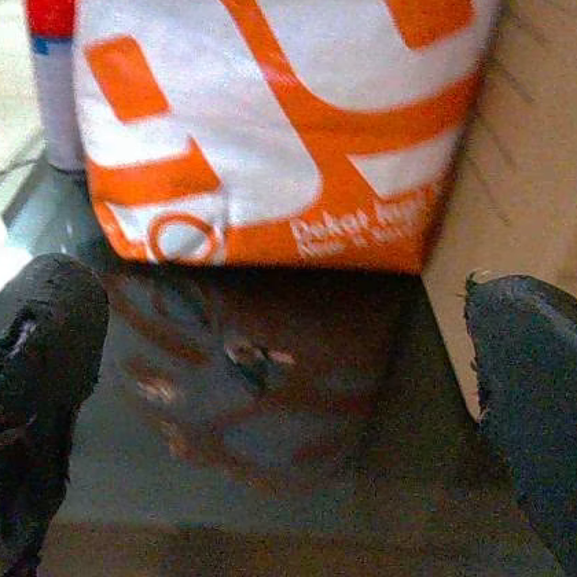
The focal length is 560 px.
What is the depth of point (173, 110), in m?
0.368
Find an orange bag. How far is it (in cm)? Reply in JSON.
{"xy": [278, 68], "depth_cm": 33.9}
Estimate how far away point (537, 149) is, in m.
0.284
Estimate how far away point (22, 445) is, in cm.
6.8
